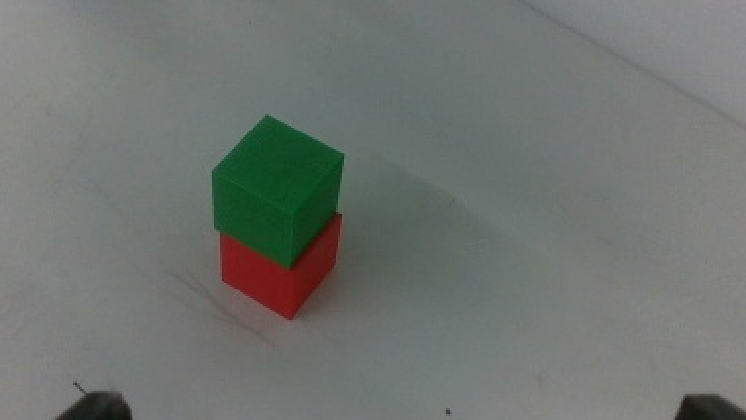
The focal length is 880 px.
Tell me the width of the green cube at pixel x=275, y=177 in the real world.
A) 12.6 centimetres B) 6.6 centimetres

B) 6.6 centimetres

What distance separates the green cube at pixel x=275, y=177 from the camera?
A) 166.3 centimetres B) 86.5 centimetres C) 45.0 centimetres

C) 45.0 centimetres

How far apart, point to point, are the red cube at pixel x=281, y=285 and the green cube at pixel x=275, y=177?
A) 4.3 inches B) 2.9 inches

B) 2.9 inches

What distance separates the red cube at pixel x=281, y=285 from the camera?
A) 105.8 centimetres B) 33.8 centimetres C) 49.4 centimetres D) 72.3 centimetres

C) 49.4 centimetres

